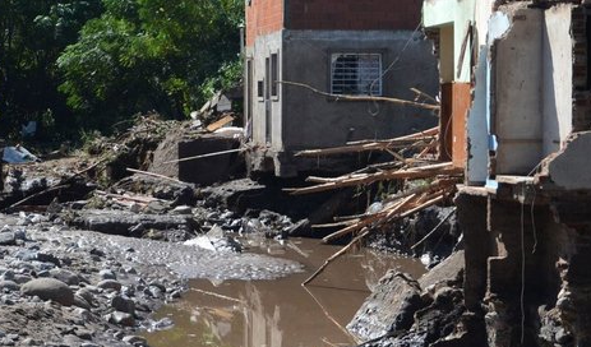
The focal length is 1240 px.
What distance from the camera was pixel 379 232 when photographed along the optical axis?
23.5 meters

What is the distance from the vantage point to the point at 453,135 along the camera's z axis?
50.1 ft

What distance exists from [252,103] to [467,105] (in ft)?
46.5

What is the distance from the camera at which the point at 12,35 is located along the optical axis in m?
40.9

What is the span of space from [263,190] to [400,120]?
11.2ft

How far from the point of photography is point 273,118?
25.9m

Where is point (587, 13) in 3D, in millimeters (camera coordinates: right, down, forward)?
(2786, -1525, 11659)

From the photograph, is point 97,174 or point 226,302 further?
point 97,174

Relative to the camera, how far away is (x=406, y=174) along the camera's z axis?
49.0ft

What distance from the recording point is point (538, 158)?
1273 centimetres

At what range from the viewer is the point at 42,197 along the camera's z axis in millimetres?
28212

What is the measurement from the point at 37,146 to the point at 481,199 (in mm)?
27477

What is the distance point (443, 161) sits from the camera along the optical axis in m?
15.7

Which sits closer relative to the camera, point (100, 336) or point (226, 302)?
point (100, 336)

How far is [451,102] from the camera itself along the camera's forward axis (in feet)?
51.8

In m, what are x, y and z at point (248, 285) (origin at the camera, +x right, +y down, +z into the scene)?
(-0.74, 1.76, 19.65)

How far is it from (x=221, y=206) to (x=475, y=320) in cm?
1348

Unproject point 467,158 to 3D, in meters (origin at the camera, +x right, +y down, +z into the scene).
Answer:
(1.88, -0.16, 13.46)

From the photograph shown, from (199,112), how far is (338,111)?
8.27 metres

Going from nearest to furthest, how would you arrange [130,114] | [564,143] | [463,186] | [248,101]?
[564,143], [463,186], [248,101], [130,114]

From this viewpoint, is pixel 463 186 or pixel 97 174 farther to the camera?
pixel 97 174

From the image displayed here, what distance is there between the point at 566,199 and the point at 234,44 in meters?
25.1

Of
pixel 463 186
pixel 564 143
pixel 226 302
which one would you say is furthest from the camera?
pixel 226 302
